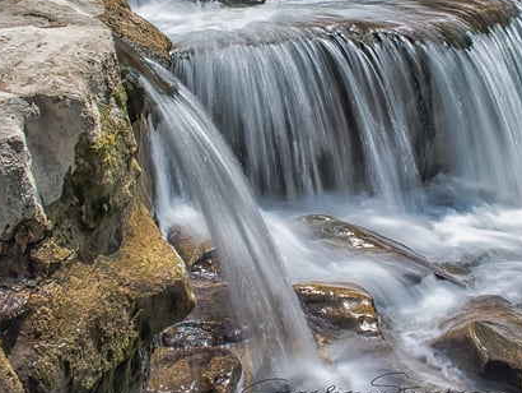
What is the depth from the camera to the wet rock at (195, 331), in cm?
340.6
